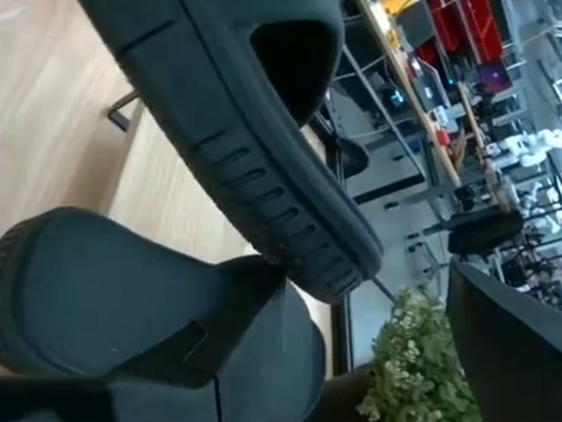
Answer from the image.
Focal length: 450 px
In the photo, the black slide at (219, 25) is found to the left of the gripper.
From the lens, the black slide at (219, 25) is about 8 centimeters away.
